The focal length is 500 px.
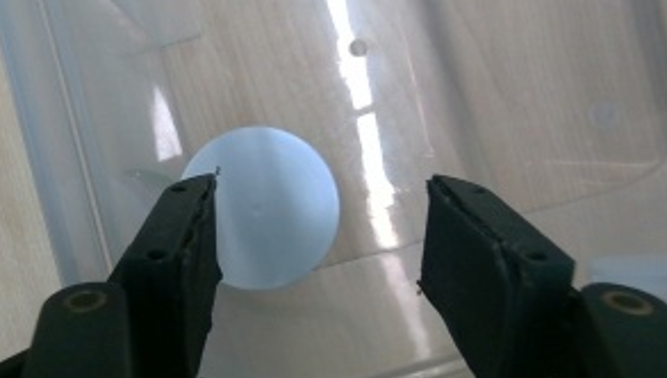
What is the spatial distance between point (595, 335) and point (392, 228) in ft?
0.379

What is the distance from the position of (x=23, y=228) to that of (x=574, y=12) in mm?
211

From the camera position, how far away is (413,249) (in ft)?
0.598

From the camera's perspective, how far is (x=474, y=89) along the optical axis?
18.2 centimetres

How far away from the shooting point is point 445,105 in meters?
0.181

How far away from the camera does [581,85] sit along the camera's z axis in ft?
0.611

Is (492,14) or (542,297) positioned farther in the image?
(492,14)

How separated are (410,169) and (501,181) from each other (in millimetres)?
33

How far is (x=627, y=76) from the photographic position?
0.617 feet

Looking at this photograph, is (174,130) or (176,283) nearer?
(176,283)

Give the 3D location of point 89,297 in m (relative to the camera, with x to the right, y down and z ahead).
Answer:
(-0.034, 0.015, 0.066)

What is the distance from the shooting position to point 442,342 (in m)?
0.185

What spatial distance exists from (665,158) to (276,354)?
0.157m

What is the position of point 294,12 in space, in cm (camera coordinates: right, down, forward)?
(-1.4, -6.2, 17.2)

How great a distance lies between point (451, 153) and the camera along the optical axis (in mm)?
182

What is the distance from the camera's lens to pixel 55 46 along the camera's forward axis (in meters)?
0.164

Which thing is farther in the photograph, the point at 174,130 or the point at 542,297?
the point at 174,130

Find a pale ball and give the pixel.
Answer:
(267, 208)
